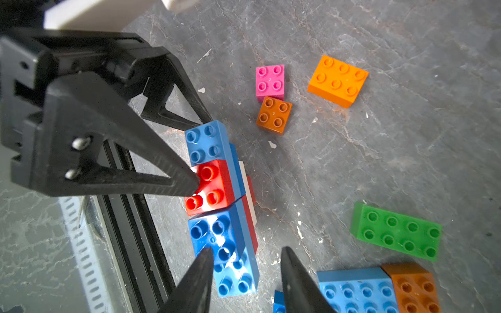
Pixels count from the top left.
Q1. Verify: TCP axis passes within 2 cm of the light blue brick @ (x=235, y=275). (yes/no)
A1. No.

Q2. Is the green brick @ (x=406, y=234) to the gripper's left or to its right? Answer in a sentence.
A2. The green brick @ (x=406, y=234) is positioned to the gripper's right.

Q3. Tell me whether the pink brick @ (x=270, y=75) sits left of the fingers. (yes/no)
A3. No.

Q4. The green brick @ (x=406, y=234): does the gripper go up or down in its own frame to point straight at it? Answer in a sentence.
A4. In the gripper frame, pointing straight at the green brick @ (x=406, y=234) requires the gripper to move down.

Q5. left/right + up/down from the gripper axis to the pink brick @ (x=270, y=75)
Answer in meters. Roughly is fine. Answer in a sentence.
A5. In the gripper's frame, pointing the fingers straight at the pink brick @ (x=270, y=75) calls for a shift of 0.03 m right and 0.08 m up.

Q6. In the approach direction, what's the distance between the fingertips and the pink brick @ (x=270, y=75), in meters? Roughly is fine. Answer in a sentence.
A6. The fingertips would come level with the pink brick @ (x=270, y=75) after a forward move of 0.15 m.

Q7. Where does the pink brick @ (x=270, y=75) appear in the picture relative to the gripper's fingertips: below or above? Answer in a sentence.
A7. In the picture, the pink brick @ (x=270, y=75) is above the gripper's fingertips.

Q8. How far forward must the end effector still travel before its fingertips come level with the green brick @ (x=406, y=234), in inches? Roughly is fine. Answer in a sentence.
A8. The forward offset of the green brick @ (x=406, y=234) from the gripper's fingertips along the approach axis is 2 in.

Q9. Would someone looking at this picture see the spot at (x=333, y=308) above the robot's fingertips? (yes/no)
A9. No.

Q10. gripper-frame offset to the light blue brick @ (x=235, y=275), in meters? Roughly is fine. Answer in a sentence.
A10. The fingertips will meet the light blue brick @ (x=235, y=275) after a gripper-frame move of 0.01 m left, 0.04 m down and 0.02 m forward.

